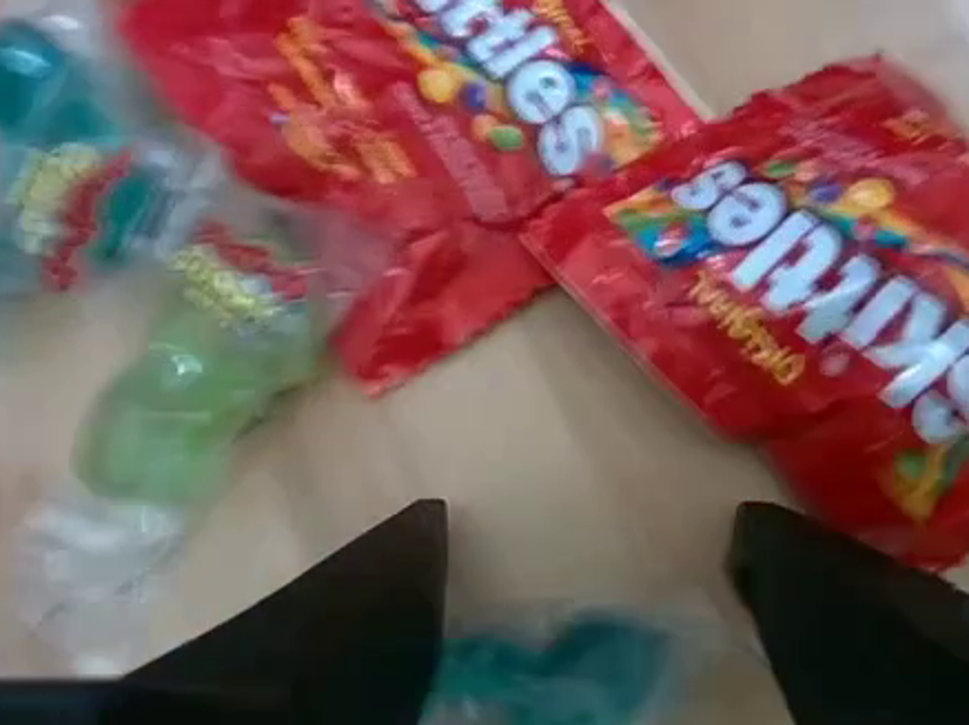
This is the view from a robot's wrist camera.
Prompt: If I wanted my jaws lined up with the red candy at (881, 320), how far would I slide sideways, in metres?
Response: right by 0.03

